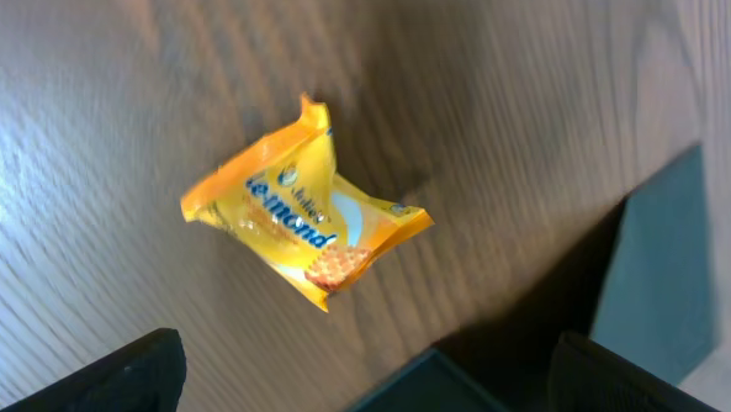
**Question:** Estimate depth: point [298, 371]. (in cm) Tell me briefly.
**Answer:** 19.0 centimeters, roughly.

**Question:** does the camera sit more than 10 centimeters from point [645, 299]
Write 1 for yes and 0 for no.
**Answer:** 1

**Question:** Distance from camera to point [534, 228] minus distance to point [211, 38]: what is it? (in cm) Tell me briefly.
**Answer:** Roughly 8.5 centimeters farther from the camera.

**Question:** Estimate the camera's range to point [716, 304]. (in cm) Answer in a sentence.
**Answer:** It's roughly 33.6 centimeters from the lens.

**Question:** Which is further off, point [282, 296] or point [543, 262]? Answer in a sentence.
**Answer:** I think point [543, 262].

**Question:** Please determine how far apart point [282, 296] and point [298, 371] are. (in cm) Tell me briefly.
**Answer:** 4.0 centimeters or so.

